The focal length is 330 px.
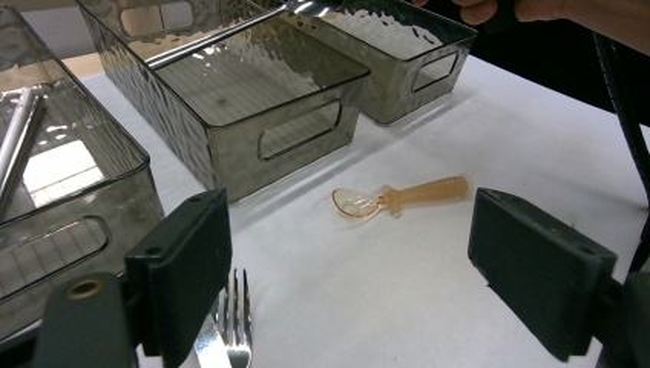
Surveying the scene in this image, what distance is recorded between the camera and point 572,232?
72 millimetres

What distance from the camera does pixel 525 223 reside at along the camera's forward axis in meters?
0.08

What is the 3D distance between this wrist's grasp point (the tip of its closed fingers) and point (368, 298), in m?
0.13

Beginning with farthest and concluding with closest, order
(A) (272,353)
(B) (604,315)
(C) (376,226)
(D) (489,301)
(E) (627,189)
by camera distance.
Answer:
(E) (627,189)
(C) (376,226)
(D) (489,301)
(A) (272,353)
(B) (604,315)

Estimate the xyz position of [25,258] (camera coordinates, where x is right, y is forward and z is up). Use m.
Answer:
(-0.189, 0.209, -0.047)

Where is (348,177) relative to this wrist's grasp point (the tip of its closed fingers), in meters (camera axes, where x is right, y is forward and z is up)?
(0.012, 0.187, 0.014)

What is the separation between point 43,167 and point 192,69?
19.3 cm

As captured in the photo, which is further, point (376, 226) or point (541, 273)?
point (376, 226)

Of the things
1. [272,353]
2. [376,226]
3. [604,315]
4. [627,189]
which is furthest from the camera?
[627,189]

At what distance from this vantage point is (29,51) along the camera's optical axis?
31.3 cm

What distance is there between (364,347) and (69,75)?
26.5 cm

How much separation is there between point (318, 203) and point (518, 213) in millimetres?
201

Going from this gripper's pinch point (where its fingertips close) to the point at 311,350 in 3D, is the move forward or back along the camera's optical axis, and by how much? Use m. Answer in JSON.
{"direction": "forward", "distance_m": 0.079}

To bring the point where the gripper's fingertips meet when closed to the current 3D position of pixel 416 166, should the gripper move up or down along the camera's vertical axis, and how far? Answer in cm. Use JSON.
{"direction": "up", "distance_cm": 2.5}

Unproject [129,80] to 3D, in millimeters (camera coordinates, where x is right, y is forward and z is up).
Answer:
(-179, 302, 95)

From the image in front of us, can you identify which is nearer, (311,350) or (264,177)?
(311,350)

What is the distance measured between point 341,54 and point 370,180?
0.12 meters

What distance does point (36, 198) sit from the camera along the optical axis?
24.1cm

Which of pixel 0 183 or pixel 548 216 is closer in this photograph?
pixel 548 216

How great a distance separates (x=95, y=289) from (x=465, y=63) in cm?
54.9

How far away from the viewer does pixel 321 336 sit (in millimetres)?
199

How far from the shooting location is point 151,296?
0.210ft

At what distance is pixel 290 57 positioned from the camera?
14.01 inches

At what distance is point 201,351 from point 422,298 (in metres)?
0.14

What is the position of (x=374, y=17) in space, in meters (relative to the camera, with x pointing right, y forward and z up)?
(0.072, 0.477, 0.240)

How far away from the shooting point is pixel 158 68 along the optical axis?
1.269ft

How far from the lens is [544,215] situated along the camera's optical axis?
8.0 centimetres
